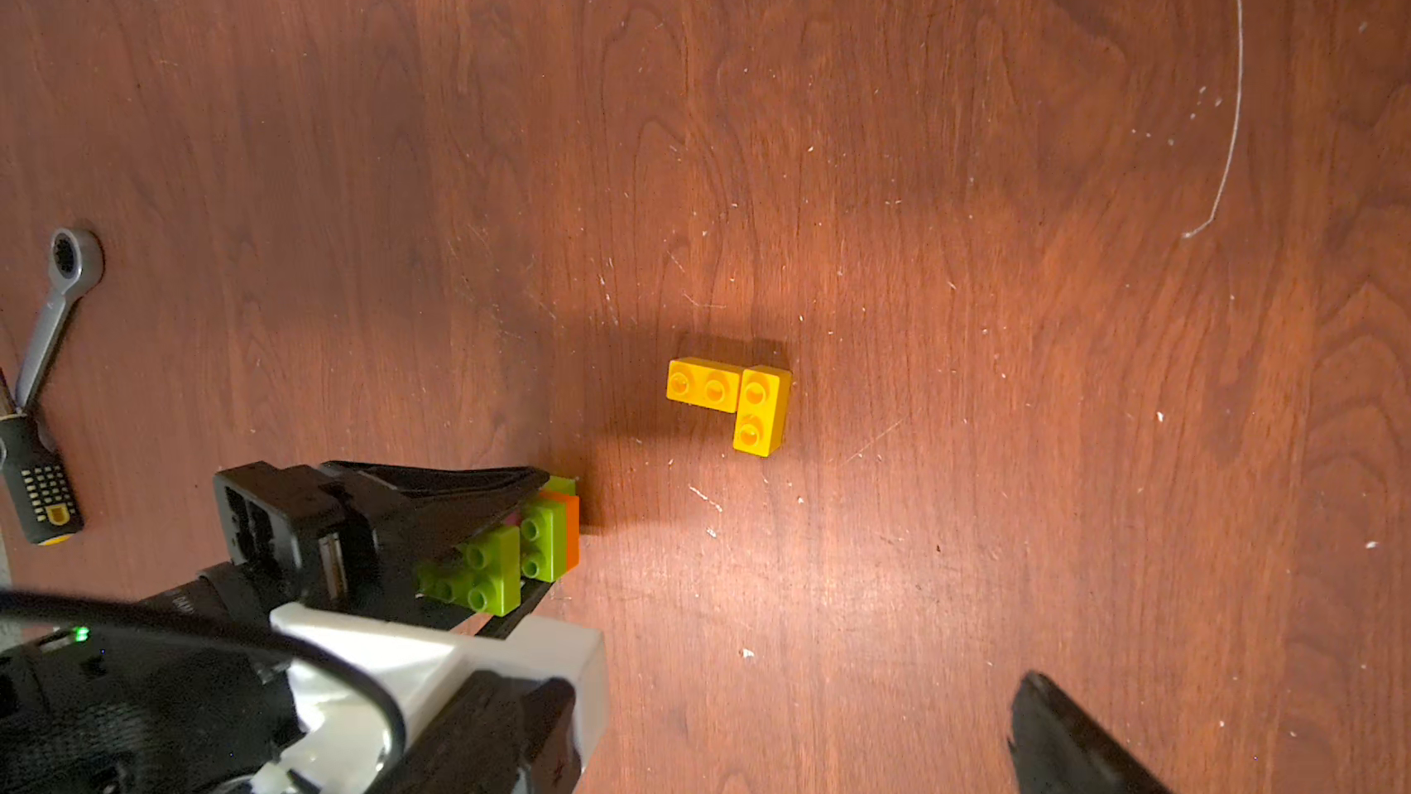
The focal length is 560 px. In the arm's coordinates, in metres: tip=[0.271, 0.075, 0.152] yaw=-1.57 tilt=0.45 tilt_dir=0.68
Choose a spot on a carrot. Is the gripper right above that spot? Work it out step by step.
Carrot: at (515, 550)
Going straight down, the gripper lands at: (871, 481)
Offset right in the image ≈ -0.145 m
Offset up in the image ≈ -0.030 m
Image right, in the arm's axes = (cos(yaw), sin(yaw)) = (cos(-1.57), sin(-1.57)) = (0.001, -1.000)
Image up, in the arm's axes = (-sin(yaw), cos(yaw)) = (1.000, 0.001)
Move = offset right * image right + offset up * image up = -0.145 * (0.001, -1.000) + (-0.030) * (1.000, 0.001) = (-0.030, 0.145) m
Target = tip + move = (0.271, 0.075) + (-0.030, 0.145) = (0.241, 0.220) m
Length of the move = sqrt((-0.030)^2 + 0.145^2) = 0.148 m
Lined up (within 0.02 m)? 0.148 >= 0.02, so no
